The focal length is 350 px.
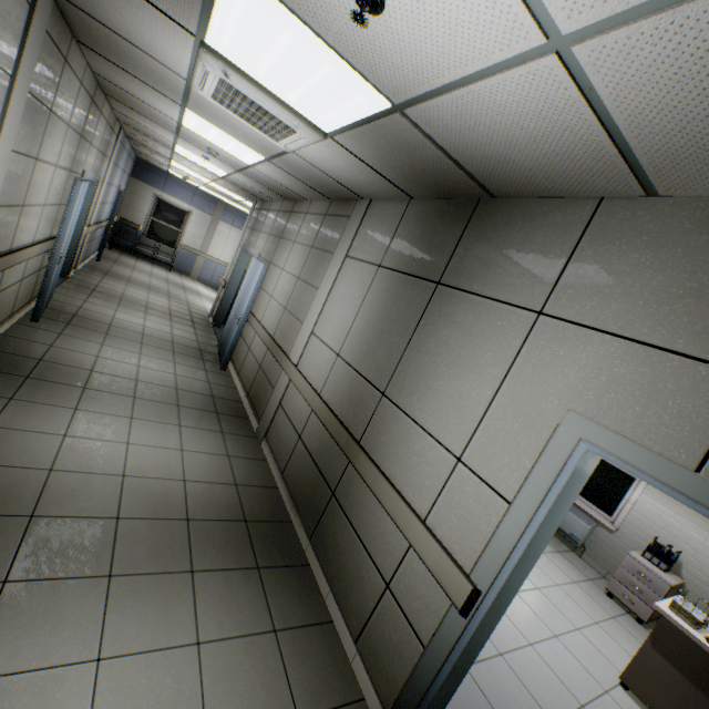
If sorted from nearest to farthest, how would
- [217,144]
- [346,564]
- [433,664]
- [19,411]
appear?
[433,664] < [346,564] < [19,411] < [217,144]

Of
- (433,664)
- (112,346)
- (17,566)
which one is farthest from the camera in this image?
(112,346)

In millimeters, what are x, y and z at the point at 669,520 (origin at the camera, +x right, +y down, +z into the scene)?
(4452, 2340, 5008)

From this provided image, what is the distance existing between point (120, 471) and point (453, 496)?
9.23 feet

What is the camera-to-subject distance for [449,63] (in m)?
1.50

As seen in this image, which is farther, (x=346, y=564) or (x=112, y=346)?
(x=112, y=346)

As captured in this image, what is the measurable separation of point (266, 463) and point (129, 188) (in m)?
13.1

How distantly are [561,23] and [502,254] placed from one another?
1.36 metres

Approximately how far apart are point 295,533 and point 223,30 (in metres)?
3.79

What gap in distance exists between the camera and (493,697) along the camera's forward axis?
2.65 metres

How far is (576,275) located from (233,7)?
2272mm

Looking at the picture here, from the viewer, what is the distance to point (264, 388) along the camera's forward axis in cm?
506

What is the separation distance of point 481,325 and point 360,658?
236cm

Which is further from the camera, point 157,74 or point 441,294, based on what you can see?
point 157,74

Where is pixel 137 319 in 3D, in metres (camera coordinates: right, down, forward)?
(-4.24, -0.68, 6.95)

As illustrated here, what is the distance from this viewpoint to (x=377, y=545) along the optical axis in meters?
2.54

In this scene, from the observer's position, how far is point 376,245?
12.2ft

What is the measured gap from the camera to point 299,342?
4484 millimetres

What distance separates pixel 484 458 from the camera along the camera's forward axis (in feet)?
6.81

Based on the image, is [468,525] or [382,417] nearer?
[468,525]

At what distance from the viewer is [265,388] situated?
5.03m

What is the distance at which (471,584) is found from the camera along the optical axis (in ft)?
6.16

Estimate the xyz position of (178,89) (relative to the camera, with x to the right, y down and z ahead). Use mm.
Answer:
(-1686, -2548, 3404)
